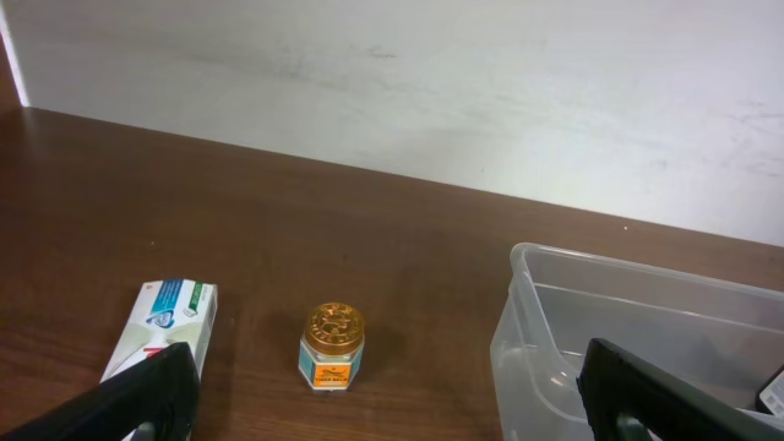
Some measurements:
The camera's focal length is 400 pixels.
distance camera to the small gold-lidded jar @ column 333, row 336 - 10.0in
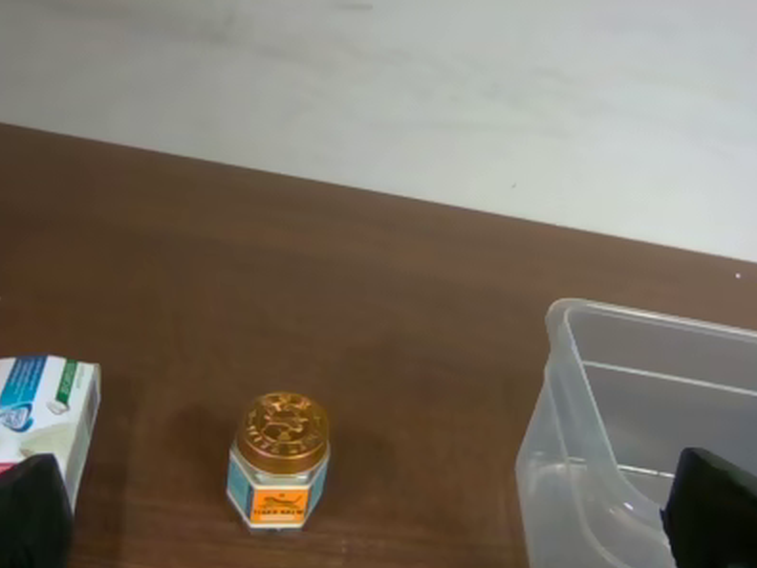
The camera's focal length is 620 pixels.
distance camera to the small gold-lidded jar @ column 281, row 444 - 10.0in
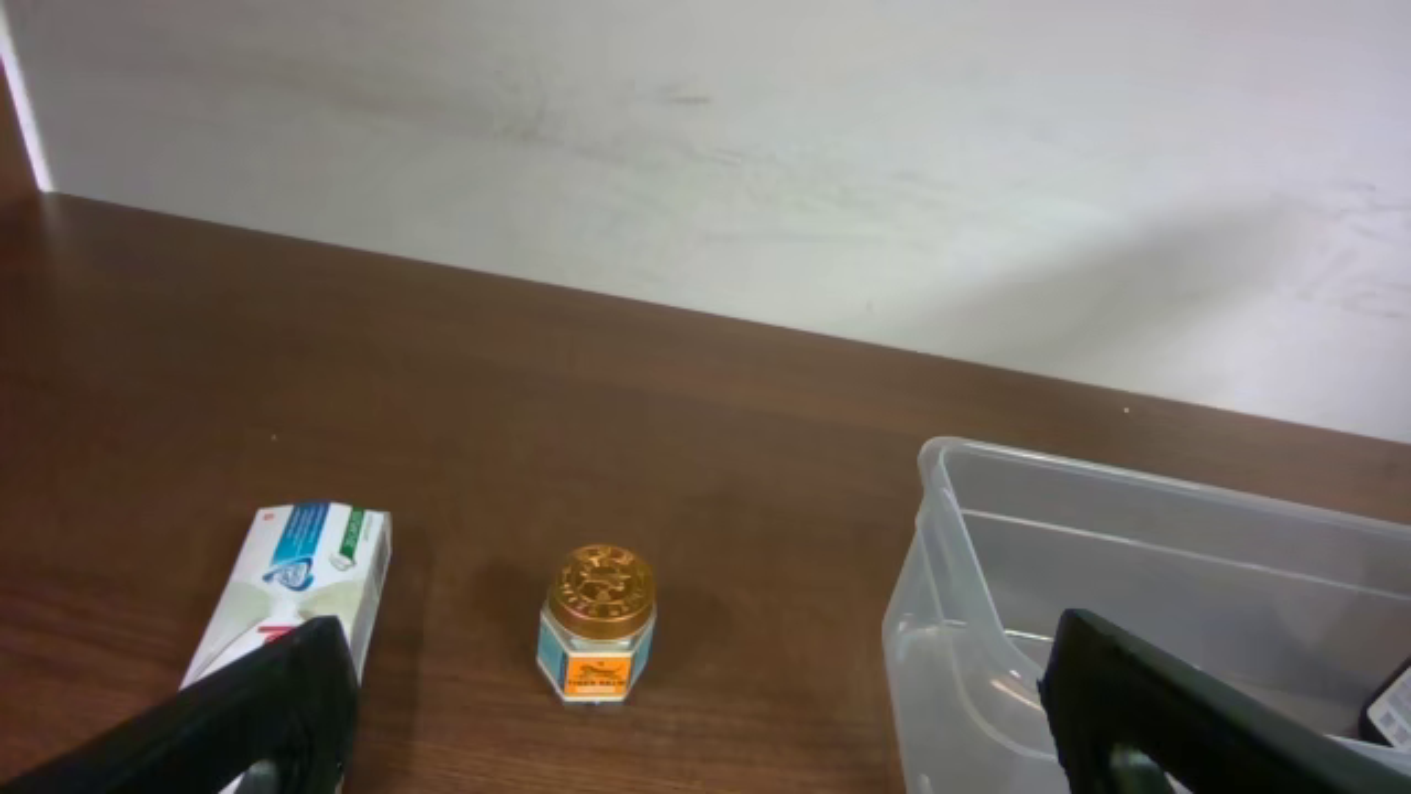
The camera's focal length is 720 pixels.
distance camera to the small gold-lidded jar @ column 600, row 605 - 10.0in
